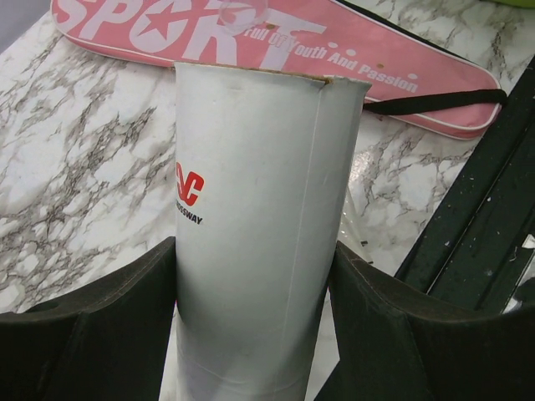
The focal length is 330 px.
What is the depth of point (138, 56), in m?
0.459
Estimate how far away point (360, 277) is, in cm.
9.9
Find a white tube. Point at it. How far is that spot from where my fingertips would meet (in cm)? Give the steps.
Where the fingertips would meet: pixel (255, 245), depth ~ 14.9 cm
White tube: pixel (266, 138), depth ~ 8.9 cm
Forward = object depth - fingertip depth = 8.9 - 14.9 = -6.0 cm
Right of the fingertips ~ 0.5 cm
Down from the fingertips ~ -3.7 cm
Straight-line distance = sqrt(forward**2 + right**2 + down**2) = sqrt((-6.0)**2 + 0.5**2 + (-3.7)**2) = 7.1 cm
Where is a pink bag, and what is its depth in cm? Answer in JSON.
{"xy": [426, 87], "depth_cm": 36.2}
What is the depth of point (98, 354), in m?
0.072
